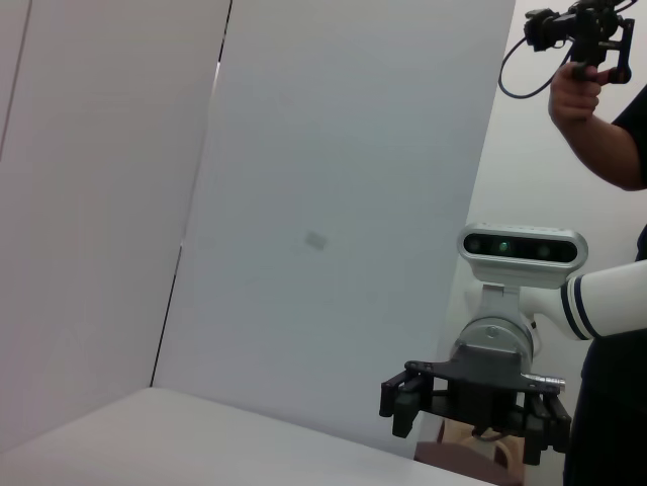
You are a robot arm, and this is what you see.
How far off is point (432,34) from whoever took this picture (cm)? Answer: 86.8 centimetres
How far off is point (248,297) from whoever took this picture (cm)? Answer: 91.5 centimetres
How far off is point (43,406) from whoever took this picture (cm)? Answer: 67.4 centimetres
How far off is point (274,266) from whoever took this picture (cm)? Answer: 90.9 centimetres
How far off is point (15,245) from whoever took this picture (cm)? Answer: 57.5 centimetres
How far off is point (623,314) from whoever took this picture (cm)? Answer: 58.4 centimetres
